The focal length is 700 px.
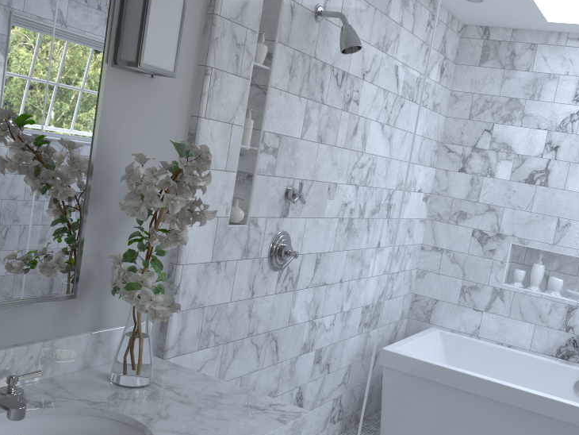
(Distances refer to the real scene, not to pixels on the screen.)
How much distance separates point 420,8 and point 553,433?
4.04 m

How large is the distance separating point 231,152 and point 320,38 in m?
1.36

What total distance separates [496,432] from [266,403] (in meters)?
3.10

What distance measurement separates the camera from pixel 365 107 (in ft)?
19.8

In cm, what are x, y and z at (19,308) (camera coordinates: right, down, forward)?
(-70, 24, 187)

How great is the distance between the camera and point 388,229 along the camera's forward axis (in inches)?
232

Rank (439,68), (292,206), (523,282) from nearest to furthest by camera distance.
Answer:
(292,206) → (523,282) → (439,68)

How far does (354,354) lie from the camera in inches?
213

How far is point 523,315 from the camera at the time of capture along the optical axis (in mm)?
5580

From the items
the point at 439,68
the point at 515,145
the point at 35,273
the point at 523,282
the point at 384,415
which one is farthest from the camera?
the point at 439,68

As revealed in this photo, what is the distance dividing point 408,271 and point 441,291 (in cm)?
33

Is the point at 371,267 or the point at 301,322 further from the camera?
the point at 371,267

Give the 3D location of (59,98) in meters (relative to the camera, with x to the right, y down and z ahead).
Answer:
(-0.58, -0.30, 1.82)

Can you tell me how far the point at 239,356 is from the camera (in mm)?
4850

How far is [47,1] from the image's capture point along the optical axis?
5.72 ft

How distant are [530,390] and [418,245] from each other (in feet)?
6.21

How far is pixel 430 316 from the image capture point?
19.4ft

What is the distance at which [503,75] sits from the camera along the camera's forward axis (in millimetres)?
6647

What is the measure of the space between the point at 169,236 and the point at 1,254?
0.41m

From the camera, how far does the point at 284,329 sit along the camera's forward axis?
5.03 m

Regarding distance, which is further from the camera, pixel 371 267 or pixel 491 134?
pixel 491 134

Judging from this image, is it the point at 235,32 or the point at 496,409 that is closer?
the point at 496,409

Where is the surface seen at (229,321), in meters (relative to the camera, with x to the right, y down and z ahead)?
(-0.42, 0.73, 4.93)
